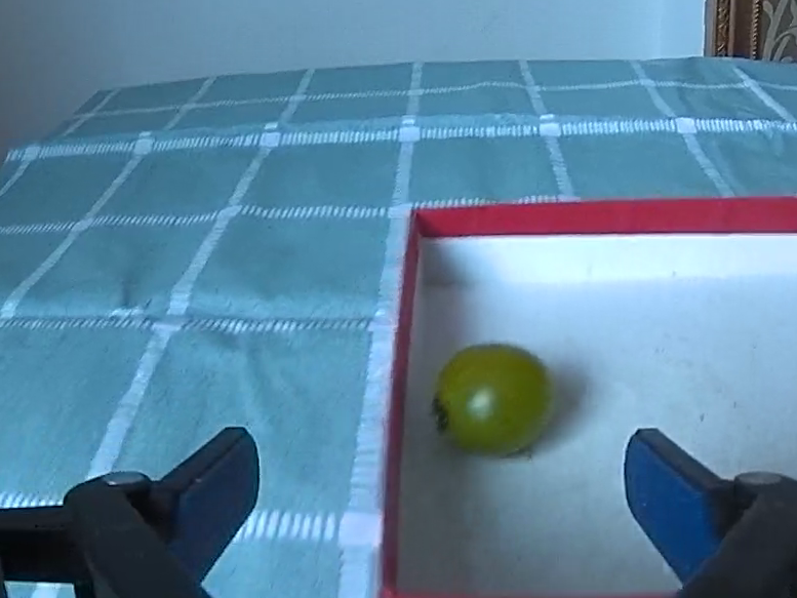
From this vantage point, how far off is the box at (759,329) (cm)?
28 cm
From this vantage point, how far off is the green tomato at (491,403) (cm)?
22 cm
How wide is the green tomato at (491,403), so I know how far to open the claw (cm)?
3 cm
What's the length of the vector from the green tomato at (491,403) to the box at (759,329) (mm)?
127 mm
